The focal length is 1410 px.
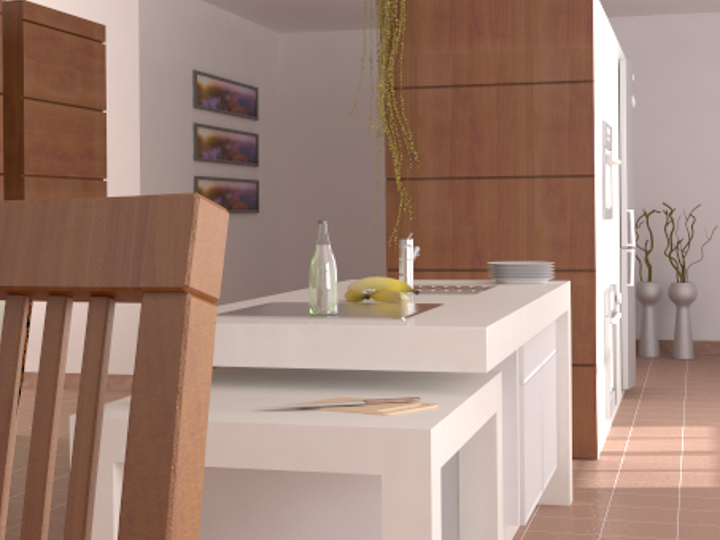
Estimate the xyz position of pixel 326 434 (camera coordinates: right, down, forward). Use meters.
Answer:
(-0.07, 0.31, 2.71)

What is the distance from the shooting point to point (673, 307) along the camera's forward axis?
1060 centimetres

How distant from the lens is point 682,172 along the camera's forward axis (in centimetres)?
1054

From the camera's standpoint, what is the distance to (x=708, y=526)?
4.82 m

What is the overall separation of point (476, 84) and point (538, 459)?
2.18 meters

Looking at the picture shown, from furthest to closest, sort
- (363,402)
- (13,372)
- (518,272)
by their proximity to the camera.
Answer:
(518,272), (363,402), (13,372)

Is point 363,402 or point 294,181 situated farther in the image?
point 294,181

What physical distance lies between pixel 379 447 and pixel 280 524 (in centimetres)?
64

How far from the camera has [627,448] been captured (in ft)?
20.9

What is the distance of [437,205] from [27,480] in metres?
5.41

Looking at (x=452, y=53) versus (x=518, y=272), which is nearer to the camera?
(x=518, y=272)

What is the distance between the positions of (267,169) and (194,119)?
169 cm

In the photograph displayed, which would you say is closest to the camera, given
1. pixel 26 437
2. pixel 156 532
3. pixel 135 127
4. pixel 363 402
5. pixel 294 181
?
pixel 156 532

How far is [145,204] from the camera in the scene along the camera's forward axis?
2.60 feet

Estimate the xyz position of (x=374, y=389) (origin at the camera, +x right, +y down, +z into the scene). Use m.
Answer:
(0.03, 0.27, 3.25)

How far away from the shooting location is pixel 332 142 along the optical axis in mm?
11132

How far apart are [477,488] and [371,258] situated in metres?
7.57

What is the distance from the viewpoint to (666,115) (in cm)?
1055

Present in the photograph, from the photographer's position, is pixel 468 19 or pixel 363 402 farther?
pixel 468 19

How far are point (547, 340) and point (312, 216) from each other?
653 cm

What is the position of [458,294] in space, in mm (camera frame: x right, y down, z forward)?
(299, 74, 4360)

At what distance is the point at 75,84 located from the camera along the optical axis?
6549 mm

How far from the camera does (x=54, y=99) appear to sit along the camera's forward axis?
633 cm
